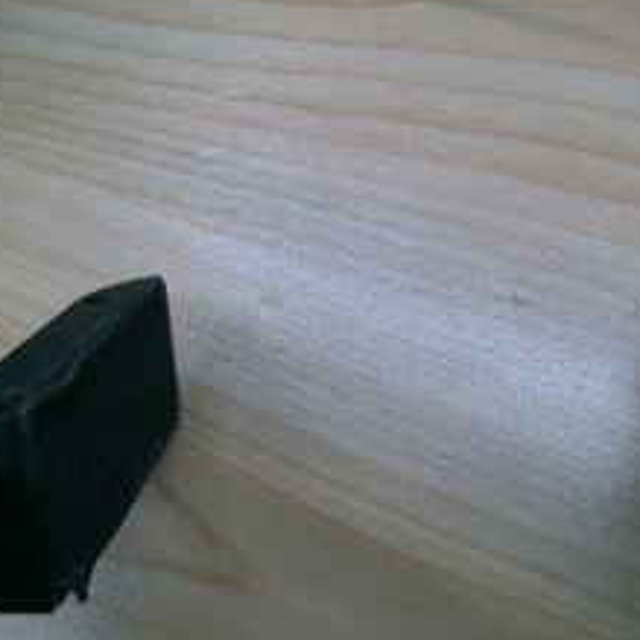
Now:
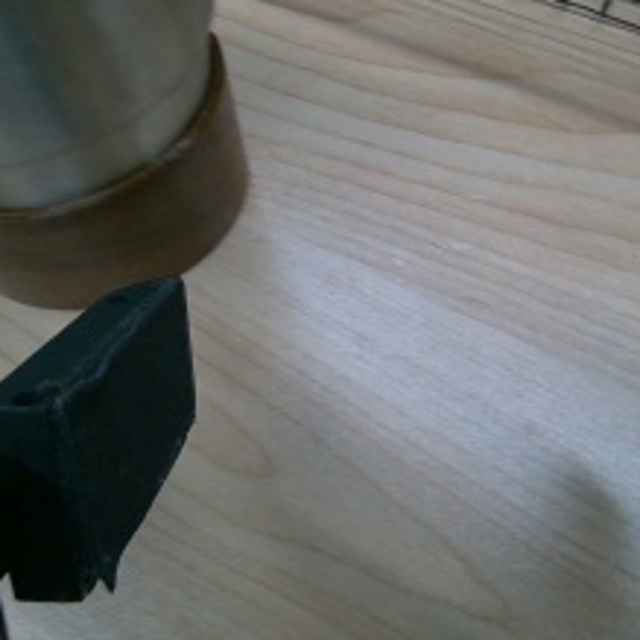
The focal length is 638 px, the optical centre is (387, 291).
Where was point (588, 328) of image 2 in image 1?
[358, 228]
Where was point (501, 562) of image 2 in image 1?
[238, 511]
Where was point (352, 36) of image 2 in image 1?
out of view
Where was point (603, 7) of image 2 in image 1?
out of view
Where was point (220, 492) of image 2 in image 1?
out of view
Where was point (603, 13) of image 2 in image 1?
out of view
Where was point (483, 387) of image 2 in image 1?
[229, 310]
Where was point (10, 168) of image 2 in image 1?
out of view
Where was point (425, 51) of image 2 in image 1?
out of view
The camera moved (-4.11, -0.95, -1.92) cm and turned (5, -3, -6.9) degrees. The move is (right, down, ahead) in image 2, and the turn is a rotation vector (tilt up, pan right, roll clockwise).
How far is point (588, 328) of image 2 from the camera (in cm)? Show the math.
Same point in image 1: (358, 228)
Lens distortion: small
Corrected for the turn = (358, 228) rotated by (-5, 3, 6.9) degrees = (396, 283)
Parallax in x = 396 - 588 = -192 px
Pixels from centre = 396 - 387 = 9 px
Depth = (focal length · move right - pixels from centre · move ahead) / parallax = (638 · (-4.11) - 9 · (-1.92)) / (-192) = (-2622.18 - (-17.28)) / (-192) = -2604.9 / (-192) = 13.6 cm
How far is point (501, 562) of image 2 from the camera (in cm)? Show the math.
Same point in image 1: (238, 511)
Lens distortion: small
Corrected for the turn = (238, 511) rotated by (-5, 3, 6.9) degrees = (239, 554)
Parallax in x = 239 - 501 = -262 px
Pixels from centre = 239 - 387 = -148 px
Depth = (focal length · move right - pixels from centre · move ahead) / parallax = (638 · (-4.11) - (-148) · (-1.92)) / (-262) = (-2622.18 - 284.16) / (-262) = -2906.34 / (-262) = 11.1 cm
